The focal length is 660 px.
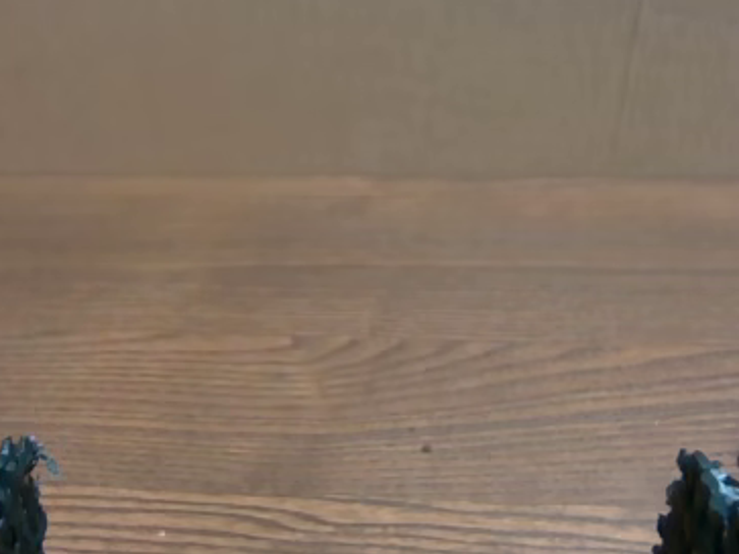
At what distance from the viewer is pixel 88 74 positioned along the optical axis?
23.60 inches

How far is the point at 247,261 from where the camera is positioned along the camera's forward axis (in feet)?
1.612

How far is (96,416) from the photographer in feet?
1.168

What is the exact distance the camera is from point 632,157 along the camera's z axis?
0.600m

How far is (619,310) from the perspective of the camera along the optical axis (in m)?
0.427

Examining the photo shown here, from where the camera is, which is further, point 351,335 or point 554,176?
point 554,176

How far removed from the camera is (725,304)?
429mm

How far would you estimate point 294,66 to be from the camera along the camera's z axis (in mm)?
582

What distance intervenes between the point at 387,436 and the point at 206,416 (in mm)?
98

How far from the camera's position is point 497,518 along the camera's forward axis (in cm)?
29.5

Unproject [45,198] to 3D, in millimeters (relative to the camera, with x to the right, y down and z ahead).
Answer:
(-298, -72, 602)

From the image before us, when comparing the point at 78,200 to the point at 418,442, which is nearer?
the point at 418,442

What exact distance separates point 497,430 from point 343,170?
0.350 m

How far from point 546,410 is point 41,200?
1.590 ft

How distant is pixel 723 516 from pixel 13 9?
2.190ft

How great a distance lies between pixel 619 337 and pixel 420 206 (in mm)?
218

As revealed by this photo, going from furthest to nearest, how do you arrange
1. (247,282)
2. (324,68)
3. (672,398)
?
(324,68) > (247,282) > (672,398)

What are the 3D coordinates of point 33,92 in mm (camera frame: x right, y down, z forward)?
(-316, -173, 612)

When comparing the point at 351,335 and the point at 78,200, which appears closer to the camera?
the point at 351,335

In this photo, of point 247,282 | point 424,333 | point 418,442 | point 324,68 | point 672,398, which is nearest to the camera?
point 418,442

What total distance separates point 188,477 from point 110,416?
68mm

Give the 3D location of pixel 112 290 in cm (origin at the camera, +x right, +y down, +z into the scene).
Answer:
(-18.0, 0.9, 46.3)

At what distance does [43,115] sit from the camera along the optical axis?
2.040 ft
